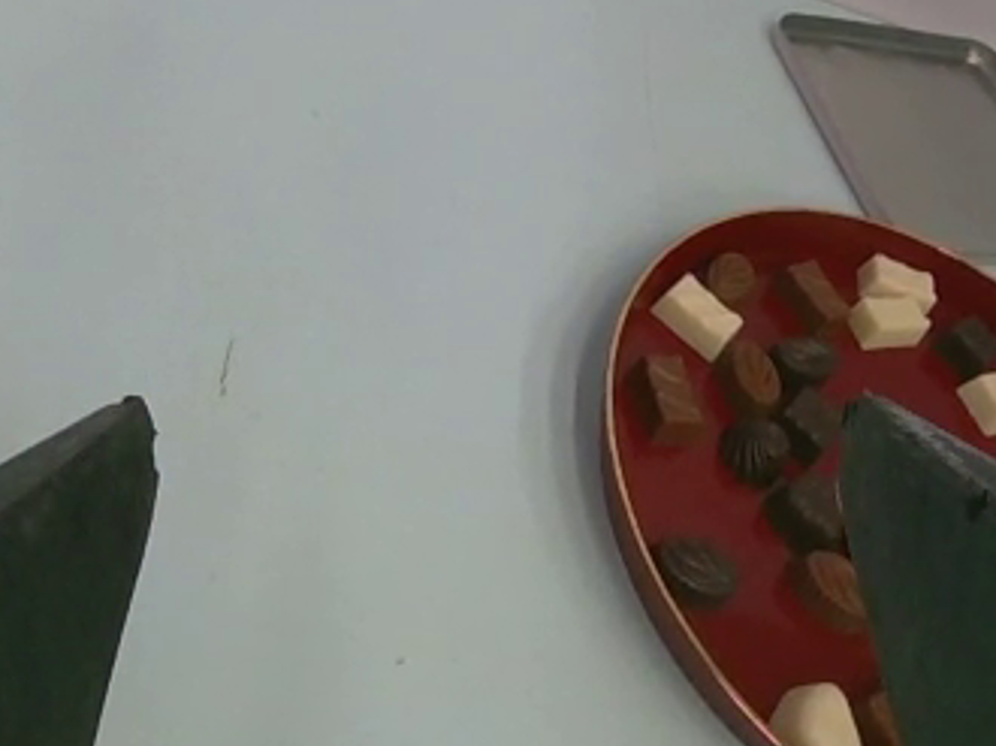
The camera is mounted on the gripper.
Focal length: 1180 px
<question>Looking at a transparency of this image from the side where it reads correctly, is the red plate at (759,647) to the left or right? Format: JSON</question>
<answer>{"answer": "right"}</answer>
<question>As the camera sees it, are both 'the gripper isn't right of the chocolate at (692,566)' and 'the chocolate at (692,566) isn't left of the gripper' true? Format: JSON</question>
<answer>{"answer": "yes"}</answer>
